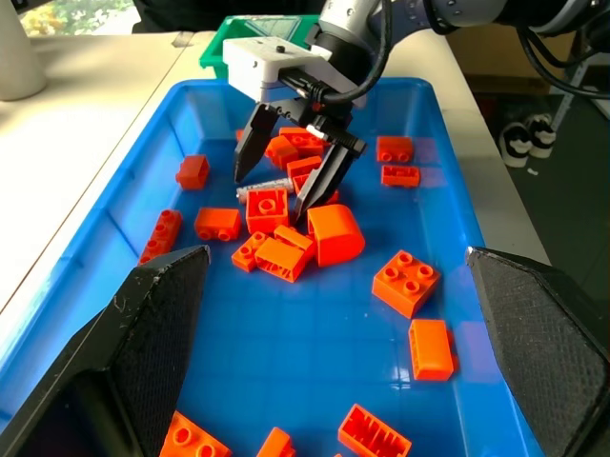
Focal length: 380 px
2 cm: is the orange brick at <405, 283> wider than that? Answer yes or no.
Yes.

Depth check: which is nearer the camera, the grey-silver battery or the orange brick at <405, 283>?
The orange brick.

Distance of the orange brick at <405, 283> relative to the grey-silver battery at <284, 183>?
12.9 cm.

